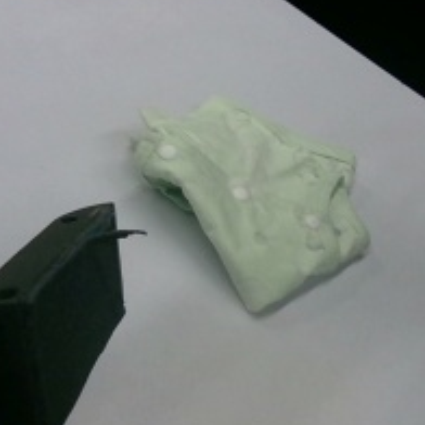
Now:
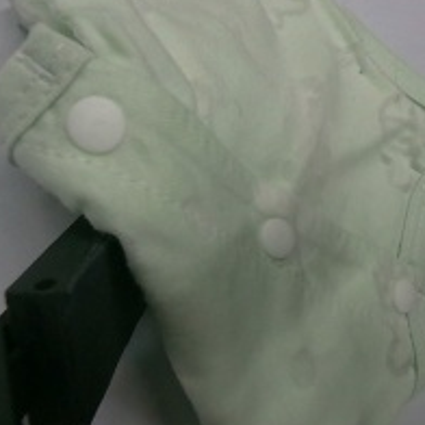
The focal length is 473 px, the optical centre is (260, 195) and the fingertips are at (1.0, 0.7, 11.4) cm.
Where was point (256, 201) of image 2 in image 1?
[230, 182]
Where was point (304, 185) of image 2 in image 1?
[252, 178]
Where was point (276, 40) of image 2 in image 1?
[235, 134]
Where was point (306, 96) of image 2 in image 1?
[250, 150]
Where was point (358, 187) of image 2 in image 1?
[284, 183]
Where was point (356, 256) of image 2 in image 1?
[284, 205]
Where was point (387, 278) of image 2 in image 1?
[301, 214]
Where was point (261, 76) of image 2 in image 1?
[228, 144]
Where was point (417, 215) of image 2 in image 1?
[318, 193]
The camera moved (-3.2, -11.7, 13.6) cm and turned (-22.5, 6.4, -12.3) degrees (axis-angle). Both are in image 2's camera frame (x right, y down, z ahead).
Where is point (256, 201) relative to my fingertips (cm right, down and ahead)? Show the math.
In image 1: (230, 182)
Lens distortion: small
With the camera's turn undone = (230, 182) rotated by (22.5, -6.4, 12.3) degrees = (196, -30)
Parallax in y = -30 - 201 = -231 px
Pixels from centre = -30 - 195 = -225 px
Depth = (focal length * move down - pixels from centre * move ahead) / parallax = (473 * (-11.7) - (-225) * 13.6) / (-231) = (-5534.1 - (-3060)) / (-231) = -2474.1 / (-231) = 10.7 cm
Right of the camera = (x - centre x) * depth / focal length = (256 - 260) * 10.7 / 473 = -0.1 cm
Down from the camera = (y - centre y) * depth / focal length = (201 - 195) * 10.7 / 473 = 0.1 cm
From the fingertips = (right, down, depth) - fingertips = (-0.1, 0.1, 10.7) - (1.0, 0.7, 11.4) = (-1.1, -0.6, -0.7) cm
Between the fingers? yes
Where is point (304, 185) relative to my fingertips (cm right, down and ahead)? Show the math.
In image 1: (252, 178)
Lens distortion: small
With the camera's turn undone = (252, 178) rotated by (22.5, -6.4, 12.3) degrees = (221, -28)
Parallax in y = -28 - 185 = -213 px
Pixels from centre = -28 - 195 = -223 px
Depth = (focal length * move down - pixels from centre * move ahead) / parallax = (473 * (-11.7) - (-223) * 13.6) / (-213) = (-5534.1 - (-3032.8)) / (-213) = -2501.3 / (-213) = 11.7 cm
Right of the camera = (x - centre x) * depth / focal length = (304 - 260) * 11.7 / 473 = 1.1 cm
Down from the camera = (y - centre y) * depth / focal length = (185 - 195) * 11.7 / 473 = -0.2 cm
From the fingertips = (right, down, depth) - fingertips = (1.1, -0.2, 11.7) - (1.0, 0.7, 11.4) = (0.1, -0.9, 0.3) cm
Between the fingers? maybe
